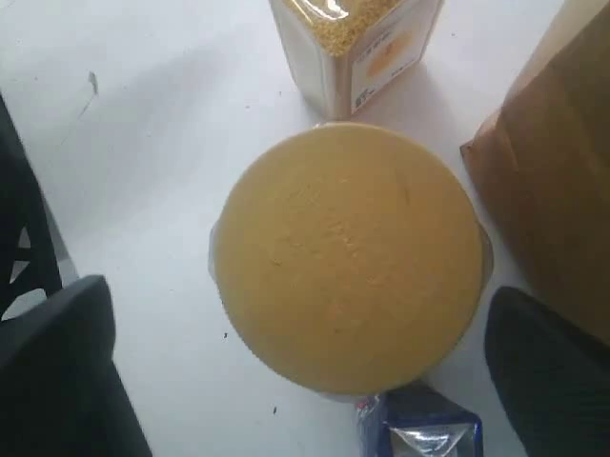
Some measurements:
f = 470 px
the tan-lidded wide jar est. width ... 0.087 meters
farther object (the yellow-grain bottle | the tan-lidded wide jar) ... The yellow-grain bottle
true distance the tan-lidded wide jar at column 349, row 256 to the white desk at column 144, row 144 ... 0.237 meters
